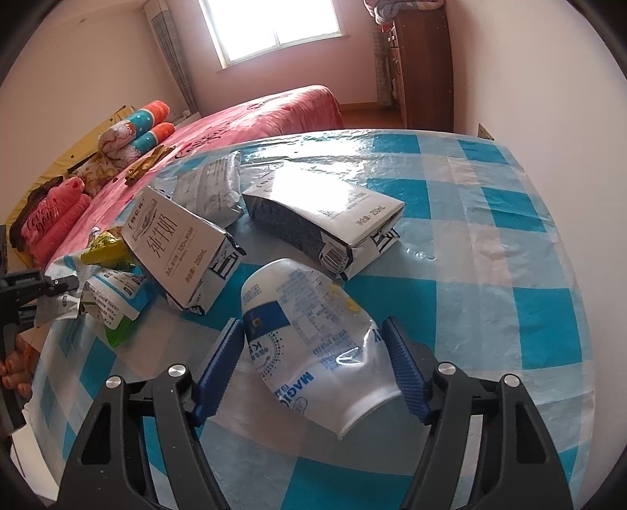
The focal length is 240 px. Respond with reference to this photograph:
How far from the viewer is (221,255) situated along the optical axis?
0.501 feet

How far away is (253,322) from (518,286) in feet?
0.54

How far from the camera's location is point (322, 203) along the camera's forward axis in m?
0.15

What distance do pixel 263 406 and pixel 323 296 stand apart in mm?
69

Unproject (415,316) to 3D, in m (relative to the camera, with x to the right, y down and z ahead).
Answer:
(0.056, 0.032, 0.125)

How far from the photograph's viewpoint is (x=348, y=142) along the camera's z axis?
0.28 metres

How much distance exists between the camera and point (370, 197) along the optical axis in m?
0.15

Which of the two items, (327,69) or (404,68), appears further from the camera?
(327,69)

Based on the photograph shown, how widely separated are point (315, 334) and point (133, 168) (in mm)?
1372

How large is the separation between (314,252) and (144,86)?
3.31 m

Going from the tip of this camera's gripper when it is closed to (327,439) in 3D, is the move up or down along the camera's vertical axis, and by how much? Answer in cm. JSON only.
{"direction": "down", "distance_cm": 5.0}

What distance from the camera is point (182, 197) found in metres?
0.22

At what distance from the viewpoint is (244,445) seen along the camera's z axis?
9.5 centimetres

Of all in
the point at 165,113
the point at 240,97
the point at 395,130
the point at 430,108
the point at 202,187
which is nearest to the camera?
the point at 202,187

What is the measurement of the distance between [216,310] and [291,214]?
3.31 inches

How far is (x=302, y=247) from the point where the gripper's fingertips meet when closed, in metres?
0.06

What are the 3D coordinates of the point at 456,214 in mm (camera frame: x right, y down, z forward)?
(113, -36, 167)

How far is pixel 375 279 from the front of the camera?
0.483 ft

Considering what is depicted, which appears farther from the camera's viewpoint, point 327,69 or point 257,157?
point 327,69

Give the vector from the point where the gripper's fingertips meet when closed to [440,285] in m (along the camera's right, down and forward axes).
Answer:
(0.075, -0.021, 0.005)

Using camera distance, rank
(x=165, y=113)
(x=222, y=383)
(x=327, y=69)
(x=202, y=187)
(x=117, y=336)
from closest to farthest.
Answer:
(x=222, y=383), (x=117, y=336), (x=202, y=187), (x=165, y=113), (x=327, y=69)

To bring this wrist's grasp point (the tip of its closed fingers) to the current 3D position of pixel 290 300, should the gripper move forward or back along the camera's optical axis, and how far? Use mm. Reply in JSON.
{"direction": "back", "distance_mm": 18}

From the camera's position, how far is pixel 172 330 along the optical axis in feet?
0.50

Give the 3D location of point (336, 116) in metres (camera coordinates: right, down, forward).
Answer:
(0.140, -0.969, 1.433)

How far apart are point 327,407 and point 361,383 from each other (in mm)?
17

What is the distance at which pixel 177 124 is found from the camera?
81.89 inches
